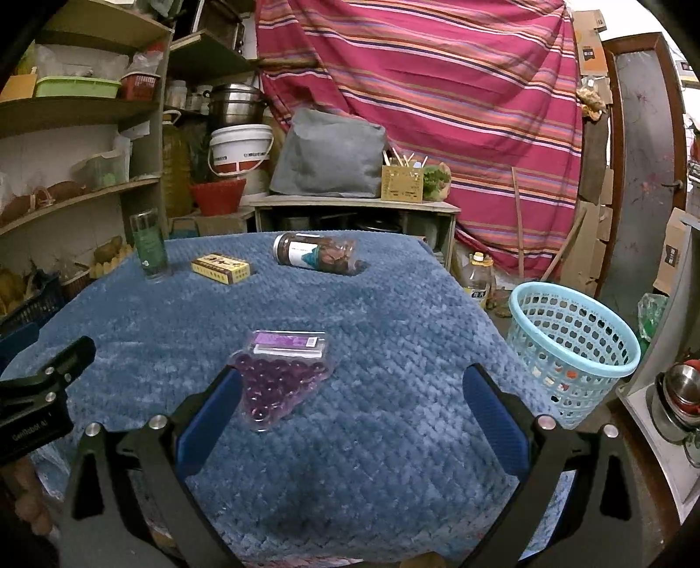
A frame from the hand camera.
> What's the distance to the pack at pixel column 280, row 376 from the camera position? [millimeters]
211
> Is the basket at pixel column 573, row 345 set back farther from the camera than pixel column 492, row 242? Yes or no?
No
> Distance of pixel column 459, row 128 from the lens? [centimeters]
109.1
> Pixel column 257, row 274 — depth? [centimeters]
42.7
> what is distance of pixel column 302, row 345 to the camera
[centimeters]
24.3
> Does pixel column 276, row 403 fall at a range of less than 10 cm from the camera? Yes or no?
No
